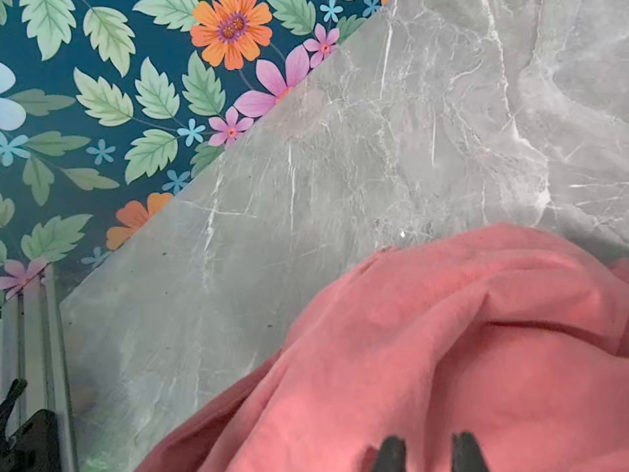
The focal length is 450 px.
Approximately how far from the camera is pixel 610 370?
0.160m

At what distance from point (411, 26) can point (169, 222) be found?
0.356 meters

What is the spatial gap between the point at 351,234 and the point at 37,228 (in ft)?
1.419

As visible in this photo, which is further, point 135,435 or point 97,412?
point 97,412

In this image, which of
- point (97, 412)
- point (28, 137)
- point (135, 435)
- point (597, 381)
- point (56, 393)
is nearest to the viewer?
point (597, 381)

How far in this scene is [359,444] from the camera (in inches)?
5.65

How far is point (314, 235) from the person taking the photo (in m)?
0.420

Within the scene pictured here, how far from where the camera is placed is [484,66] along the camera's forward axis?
1.337 ft

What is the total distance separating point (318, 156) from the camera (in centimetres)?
47.8

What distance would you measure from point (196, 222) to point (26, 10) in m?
0.261

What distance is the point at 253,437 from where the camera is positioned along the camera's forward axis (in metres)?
0.178

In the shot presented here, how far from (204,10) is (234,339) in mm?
394

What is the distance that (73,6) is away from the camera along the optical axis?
1.779 feet

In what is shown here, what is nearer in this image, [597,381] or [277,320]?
[597,381]

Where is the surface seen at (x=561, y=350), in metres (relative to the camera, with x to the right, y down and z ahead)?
(0.102, 0.045, 0.169)

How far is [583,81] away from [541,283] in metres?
0.240

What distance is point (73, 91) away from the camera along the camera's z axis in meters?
0.581

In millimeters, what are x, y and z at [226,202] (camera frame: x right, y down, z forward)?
(-89, -37, 527)

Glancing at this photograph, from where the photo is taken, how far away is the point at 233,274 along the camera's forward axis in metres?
0.454

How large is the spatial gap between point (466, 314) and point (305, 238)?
259mm

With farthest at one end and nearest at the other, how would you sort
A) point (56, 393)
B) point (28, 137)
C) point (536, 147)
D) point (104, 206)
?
1. point (104, 206)
2. point (28, 137)
3. point (56, 393)
4. point (536, 147)

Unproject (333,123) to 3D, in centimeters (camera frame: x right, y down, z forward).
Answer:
(2.5, -11.8, 49.6)

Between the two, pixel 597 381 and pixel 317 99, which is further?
pixel 317 99
